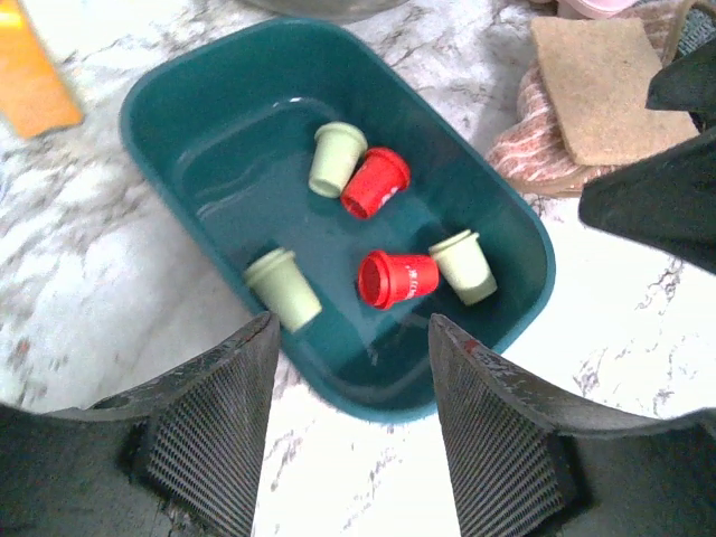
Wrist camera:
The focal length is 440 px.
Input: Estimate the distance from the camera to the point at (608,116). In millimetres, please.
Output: 319
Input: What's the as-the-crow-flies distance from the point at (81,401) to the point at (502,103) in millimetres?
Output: 379
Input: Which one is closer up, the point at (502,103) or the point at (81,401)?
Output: point at (81,401)
